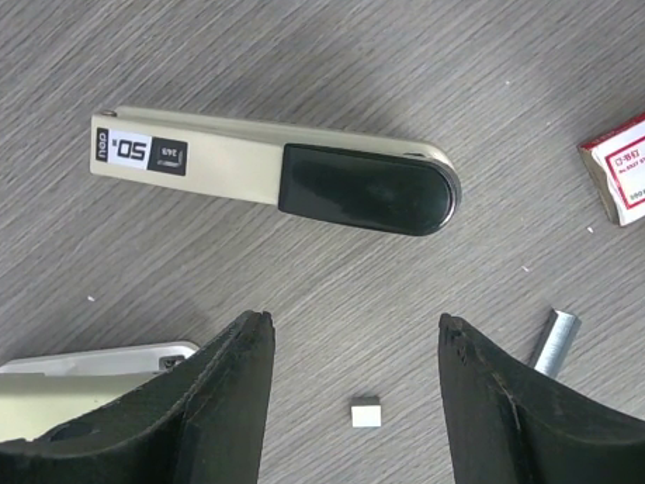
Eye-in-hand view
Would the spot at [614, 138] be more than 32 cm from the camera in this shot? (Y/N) N
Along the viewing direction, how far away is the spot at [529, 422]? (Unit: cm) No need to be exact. 7 cm
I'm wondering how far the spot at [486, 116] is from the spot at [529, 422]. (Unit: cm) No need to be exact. 19 cm
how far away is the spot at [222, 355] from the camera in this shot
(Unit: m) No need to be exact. 0.11 m
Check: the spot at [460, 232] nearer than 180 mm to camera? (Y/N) N
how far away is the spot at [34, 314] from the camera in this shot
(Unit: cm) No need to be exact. 28 cm
